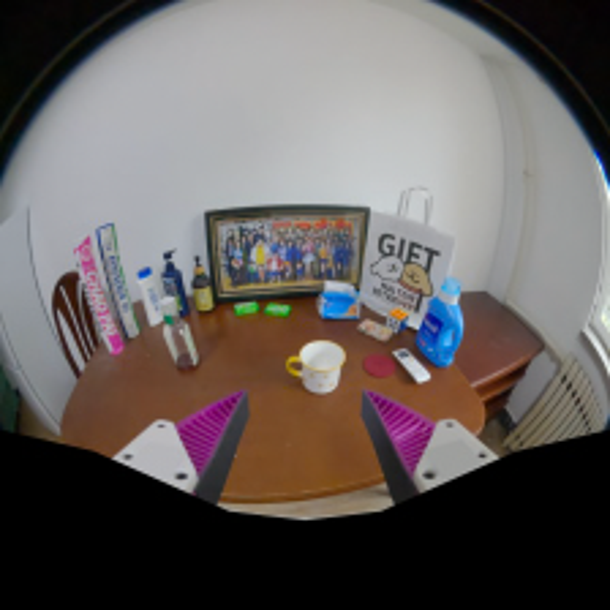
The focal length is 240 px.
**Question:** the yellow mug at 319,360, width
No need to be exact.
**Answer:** 4 inches

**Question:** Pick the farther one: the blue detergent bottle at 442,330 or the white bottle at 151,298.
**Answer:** the white bottle

